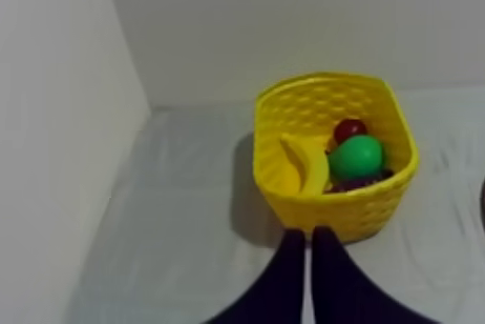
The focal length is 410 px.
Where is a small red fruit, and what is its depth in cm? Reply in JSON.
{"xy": [350, 128], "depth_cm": 58.2}
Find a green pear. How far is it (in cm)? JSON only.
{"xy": [357, 155], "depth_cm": 51.8}
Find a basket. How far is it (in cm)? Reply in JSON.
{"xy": [342, 219], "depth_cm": 43.0}
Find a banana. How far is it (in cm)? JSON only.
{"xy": [308, 165], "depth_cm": 55.0}
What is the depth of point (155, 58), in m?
0.70
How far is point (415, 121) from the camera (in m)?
0.64
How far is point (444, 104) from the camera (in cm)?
66.1
